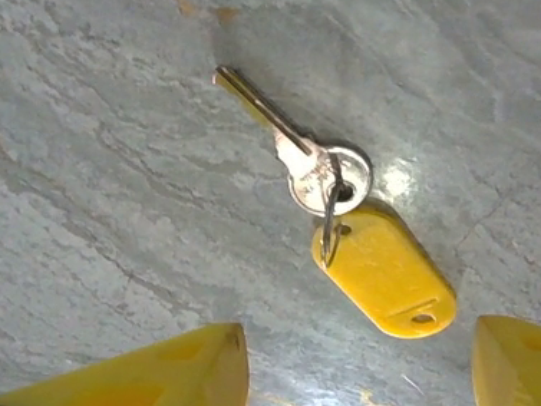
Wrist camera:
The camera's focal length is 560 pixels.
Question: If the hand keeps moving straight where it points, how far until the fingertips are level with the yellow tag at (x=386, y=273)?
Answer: 0.039 m in the pointing direction.

